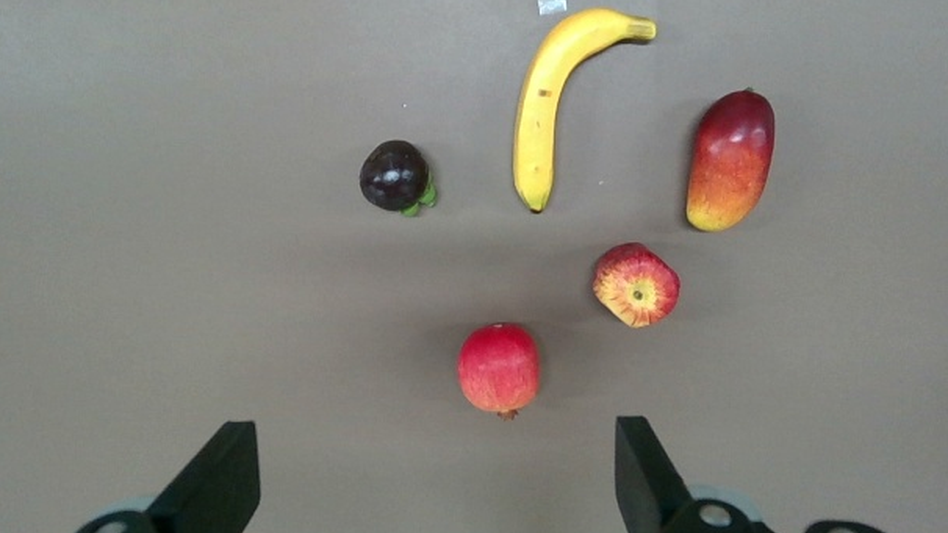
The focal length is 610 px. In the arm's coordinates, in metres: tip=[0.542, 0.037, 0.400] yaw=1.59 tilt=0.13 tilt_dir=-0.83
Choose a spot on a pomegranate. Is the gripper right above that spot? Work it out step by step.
Pomegranate: at (498, 369)
Where the gripper would land: (509, 195)
Offset right in the image ≈ -0.008 m
Offset up in the image ≈ -0.141 m
Image right, in the arm's axes = (cos(yaw), sin(yaw)) = (cos(1.59), sin(1.59)) = (-0.019, 1.000)
Image up, in the arm's axes = (-sin(yaw), cos(yaw)) = (-1.000, -0.019)
Move = offset right × image right + offset up × image up = -0.008 × (-0.019, 1.000) + (-0.141) × (-1.000, -0.019) = (0.141, -0.005) m
New position = tip + move = (0.542, 0.037) + (0.141, -0.005) = (0.683, 0.032) m
Distance to move = √(0.141² + (-0.005)²) = 0.141 m
Lined up (within 0.02 m)? 0.141 ≥ 0.02, so no
